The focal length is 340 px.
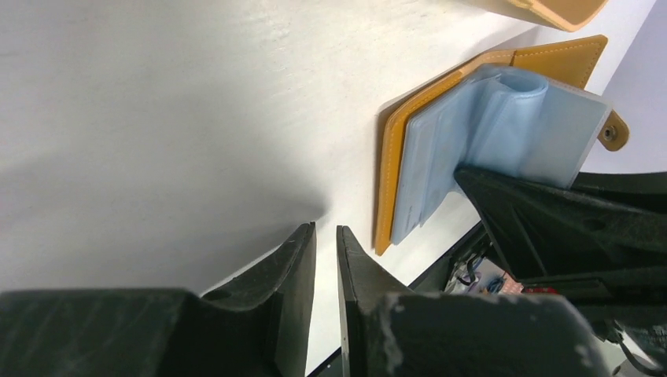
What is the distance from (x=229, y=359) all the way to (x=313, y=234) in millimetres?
92

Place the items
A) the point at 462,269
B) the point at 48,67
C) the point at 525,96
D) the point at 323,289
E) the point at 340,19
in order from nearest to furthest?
1. the point at 48,67
2. the point at 340,19
3. the point at 525,96
4. the point at 323,289
5. the point at 462,269

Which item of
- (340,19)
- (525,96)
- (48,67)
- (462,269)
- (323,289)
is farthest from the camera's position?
(462,269)

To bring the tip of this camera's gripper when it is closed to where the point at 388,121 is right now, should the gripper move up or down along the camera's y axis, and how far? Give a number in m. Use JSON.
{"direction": "up", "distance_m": 0.048}

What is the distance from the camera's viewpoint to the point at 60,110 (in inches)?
2.77

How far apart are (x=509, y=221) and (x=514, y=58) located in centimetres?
9.7

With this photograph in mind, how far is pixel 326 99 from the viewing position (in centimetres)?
12.1

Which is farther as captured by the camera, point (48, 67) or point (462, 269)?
point (462, 269)

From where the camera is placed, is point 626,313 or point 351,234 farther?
point 626,313

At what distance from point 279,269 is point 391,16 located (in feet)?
0.313

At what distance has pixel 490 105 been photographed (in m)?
0.181

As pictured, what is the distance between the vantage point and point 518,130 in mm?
181

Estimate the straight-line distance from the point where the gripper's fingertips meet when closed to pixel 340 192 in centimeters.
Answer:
2.0

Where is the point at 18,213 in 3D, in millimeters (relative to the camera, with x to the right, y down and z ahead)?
(-71, 5, 75)

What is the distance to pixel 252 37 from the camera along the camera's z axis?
90mm

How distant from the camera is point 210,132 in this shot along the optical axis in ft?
0.319

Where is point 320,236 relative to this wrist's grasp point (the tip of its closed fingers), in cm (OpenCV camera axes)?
(-0.4, 0.5, 1.9)

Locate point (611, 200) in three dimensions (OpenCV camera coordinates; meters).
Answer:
(0.147, 0.004, 0.182)

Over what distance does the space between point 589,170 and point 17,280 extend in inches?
29.60

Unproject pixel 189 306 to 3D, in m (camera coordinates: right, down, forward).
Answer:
(-0.015, 0.012, 0.035)

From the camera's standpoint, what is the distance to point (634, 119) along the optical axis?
52.3 cm

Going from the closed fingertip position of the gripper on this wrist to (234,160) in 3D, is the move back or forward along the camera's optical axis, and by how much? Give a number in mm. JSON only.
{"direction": "back", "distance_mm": 41}

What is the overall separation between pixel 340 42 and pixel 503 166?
13.8 centimetres

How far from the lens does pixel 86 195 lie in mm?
83

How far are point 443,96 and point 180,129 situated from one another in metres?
0.126

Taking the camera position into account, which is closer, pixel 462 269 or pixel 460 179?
pixel 460 179

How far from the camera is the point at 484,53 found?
0.181m
